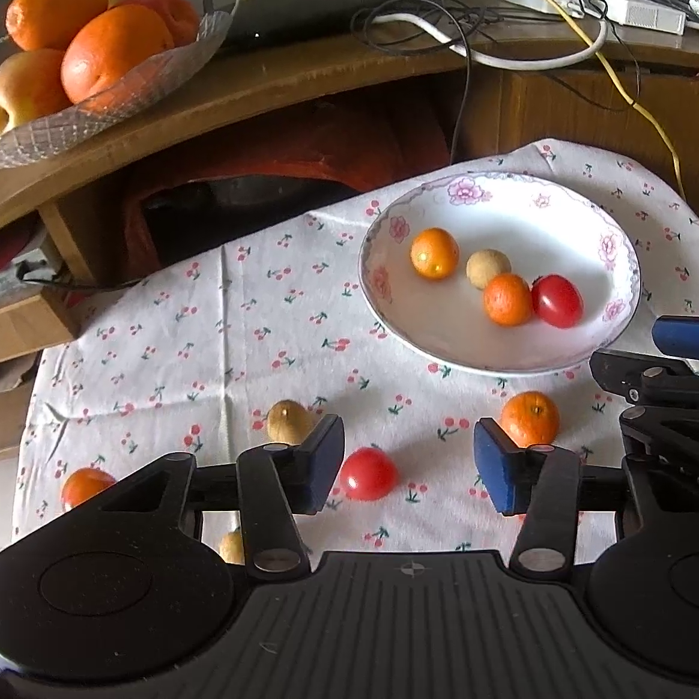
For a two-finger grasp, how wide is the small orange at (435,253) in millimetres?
32 mm
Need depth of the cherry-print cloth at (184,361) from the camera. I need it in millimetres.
284 mm
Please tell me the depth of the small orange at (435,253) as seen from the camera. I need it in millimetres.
287 mm
